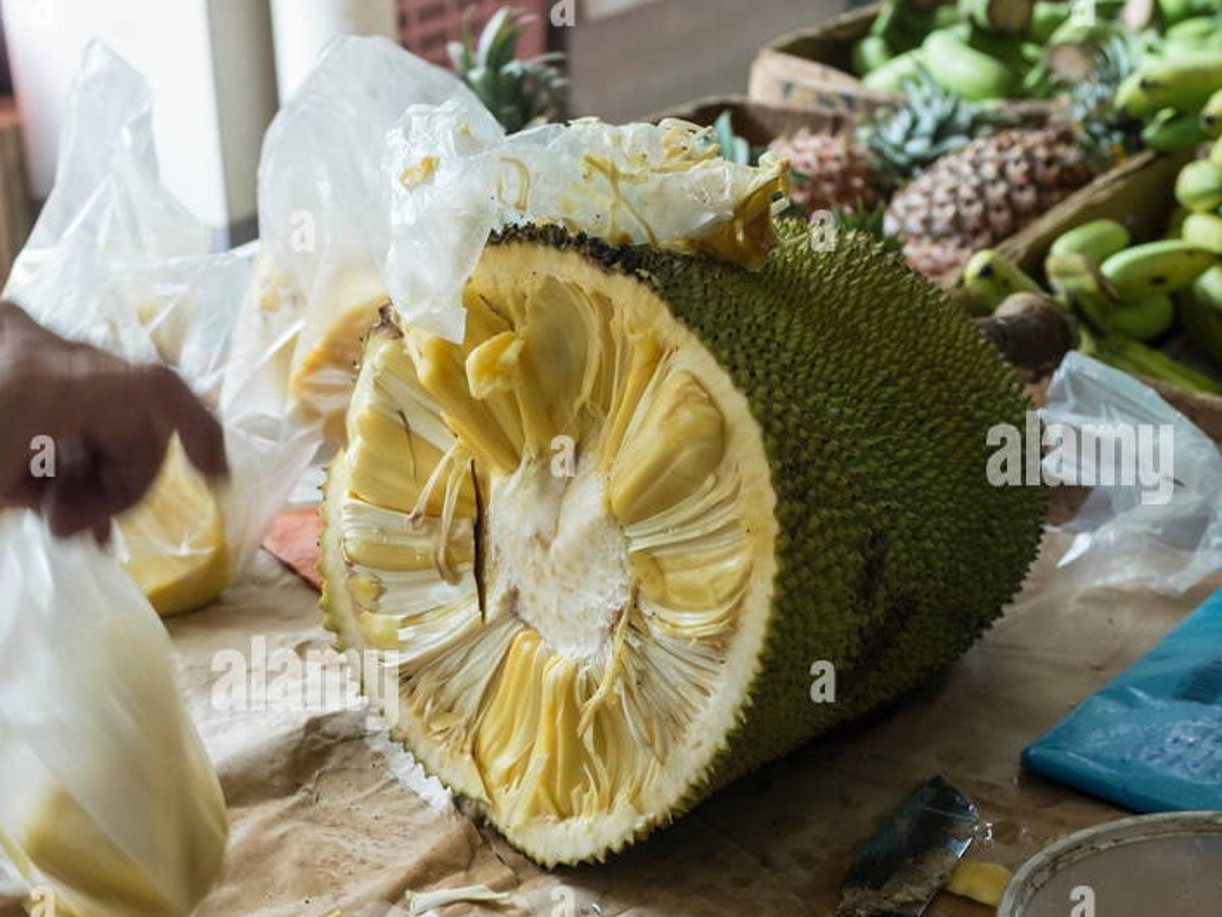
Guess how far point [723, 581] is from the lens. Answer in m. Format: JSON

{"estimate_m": 1.190}

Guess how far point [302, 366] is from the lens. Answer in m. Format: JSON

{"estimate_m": 1.514}

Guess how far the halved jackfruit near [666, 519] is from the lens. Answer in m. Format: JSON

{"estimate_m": 1.210}

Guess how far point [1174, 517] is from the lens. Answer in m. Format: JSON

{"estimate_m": 1.479}

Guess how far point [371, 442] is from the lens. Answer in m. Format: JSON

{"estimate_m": 1.315}

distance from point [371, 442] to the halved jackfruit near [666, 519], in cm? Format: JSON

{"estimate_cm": 17.3}

